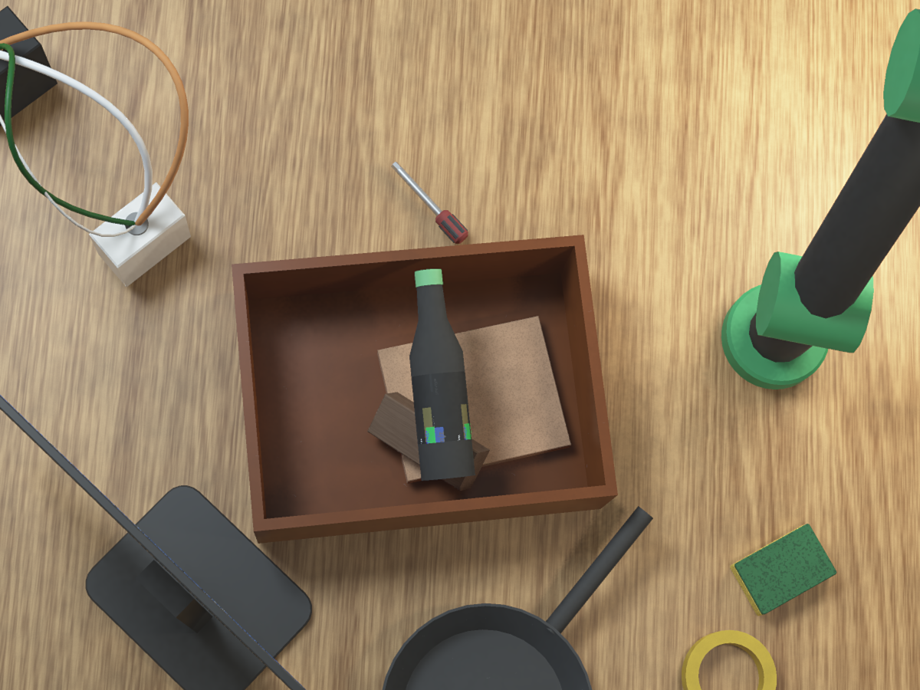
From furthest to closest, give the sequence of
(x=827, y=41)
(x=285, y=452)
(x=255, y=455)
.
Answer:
(x=827, y=41)
(x=285, y=452)
(x=255, y=455)

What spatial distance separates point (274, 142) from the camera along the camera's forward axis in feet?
6.591

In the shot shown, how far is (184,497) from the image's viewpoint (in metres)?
1.894

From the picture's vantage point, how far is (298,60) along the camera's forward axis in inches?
80.12

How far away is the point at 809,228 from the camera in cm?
203.8

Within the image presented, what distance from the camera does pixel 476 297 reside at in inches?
78.02

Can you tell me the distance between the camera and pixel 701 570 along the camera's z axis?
1932 mm

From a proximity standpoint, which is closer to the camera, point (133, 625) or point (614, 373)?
point (133, 625)

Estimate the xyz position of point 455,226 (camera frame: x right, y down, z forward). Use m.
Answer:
(-0.005, -0.142, 1.980)

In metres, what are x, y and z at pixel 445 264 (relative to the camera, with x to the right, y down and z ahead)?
(-0.017, -0.093, 1.899)

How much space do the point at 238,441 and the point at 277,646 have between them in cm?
24.1

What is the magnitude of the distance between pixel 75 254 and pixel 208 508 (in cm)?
34.5

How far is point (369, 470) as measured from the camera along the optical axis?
6.315ft

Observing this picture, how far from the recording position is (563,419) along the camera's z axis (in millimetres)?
1934

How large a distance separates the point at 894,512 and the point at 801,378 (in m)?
0.195

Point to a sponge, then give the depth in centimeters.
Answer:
[783, 570], 191.1 centimeters

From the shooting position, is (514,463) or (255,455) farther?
(514,463)

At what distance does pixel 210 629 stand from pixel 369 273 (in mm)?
442
